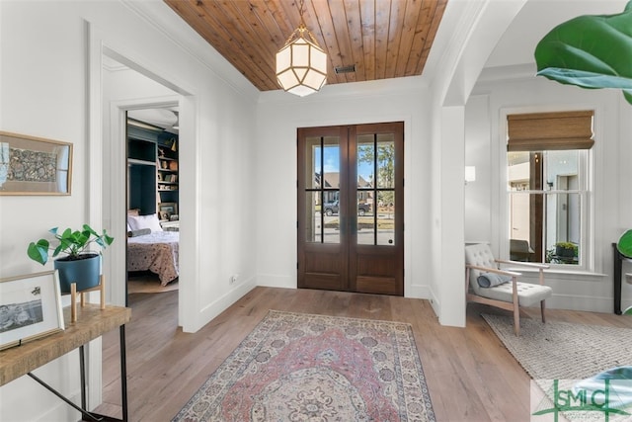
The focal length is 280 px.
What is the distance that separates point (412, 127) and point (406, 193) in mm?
883

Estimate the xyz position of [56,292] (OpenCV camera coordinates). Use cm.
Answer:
(-125, 39, 135)

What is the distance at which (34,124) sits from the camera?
1490 mm

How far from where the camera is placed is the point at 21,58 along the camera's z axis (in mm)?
1429

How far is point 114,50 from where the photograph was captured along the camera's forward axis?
1.95m

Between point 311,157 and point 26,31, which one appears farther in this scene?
point 311,157

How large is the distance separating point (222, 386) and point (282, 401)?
1.55ft

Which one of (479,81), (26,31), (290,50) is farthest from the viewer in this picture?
(479,81)

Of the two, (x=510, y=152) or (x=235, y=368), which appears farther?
(x=510, y=152)

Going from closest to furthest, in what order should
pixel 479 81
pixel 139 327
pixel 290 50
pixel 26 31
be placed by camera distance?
1. pixel 26 31
2. pixel 290 50
3. pixel 139 327
4. pixel 479 81

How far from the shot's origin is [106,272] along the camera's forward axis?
3.15 metres

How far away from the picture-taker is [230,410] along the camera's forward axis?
177 cm

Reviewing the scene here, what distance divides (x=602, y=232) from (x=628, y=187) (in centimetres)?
58

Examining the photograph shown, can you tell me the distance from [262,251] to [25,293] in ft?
10.2

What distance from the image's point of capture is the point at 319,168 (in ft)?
13.5

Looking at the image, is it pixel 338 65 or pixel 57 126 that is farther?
pixel 338 65

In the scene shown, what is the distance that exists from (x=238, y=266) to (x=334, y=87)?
276 cm

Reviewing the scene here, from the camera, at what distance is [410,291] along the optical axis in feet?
12.5

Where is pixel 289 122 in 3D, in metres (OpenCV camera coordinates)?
(-0.39, -1.33, 4.18)

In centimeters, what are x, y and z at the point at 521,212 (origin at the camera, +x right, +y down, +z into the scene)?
(269, 3, 364)

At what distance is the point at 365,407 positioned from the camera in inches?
70.9

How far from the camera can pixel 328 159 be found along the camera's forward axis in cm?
408

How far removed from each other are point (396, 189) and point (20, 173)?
3.59 m
